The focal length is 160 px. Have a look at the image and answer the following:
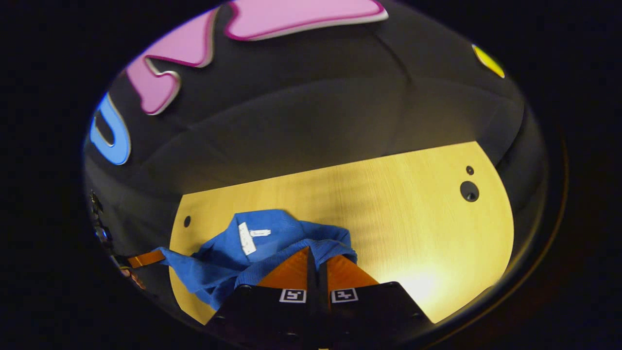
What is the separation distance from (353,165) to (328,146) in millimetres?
95

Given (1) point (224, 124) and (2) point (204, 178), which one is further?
(2) point (204, 178)

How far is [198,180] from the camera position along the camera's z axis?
0.386 meters

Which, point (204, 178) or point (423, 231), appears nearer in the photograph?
point (423, 231)

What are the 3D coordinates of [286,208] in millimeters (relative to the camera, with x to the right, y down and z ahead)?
(-57, 73, 333)

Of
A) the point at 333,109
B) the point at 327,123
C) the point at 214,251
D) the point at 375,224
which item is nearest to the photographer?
the point at 333,109

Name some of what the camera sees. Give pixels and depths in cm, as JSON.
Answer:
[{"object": "white neck label", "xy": [246, 237], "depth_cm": 31.1}]

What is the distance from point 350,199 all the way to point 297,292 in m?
0.252

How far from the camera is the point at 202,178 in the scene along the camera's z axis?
375 millimetres

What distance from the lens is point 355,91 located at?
162 mm

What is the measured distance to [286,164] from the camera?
1.098 ft

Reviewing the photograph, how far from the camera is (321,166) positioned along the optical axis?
35.7 cm

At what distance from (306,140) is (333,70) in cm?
14.6

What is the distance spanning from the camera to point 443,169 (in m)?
0.257

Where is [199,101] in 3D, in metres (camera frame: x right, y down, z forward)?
(-0.155, -0.121, 0.146)

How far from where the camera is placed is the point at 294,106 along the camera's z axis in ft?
0.605

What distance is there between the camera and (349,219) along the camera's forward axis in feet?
0.902

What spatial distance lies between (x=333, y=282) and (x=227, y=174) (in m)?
0.382
